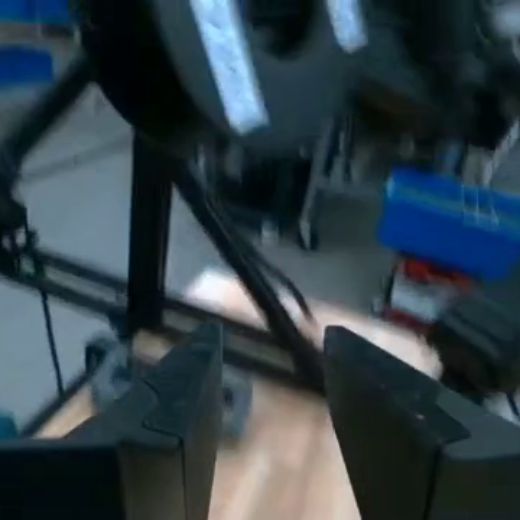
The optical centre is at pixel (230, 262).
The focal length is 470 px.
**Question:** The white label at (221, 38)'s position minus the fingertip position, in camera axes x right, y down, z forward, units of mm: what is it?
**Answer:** (-13, -63, -17)

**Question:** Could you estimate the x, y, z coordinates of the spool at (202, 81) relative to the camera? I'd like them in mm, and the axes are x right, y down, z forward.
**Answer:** (-6, -36, 91)

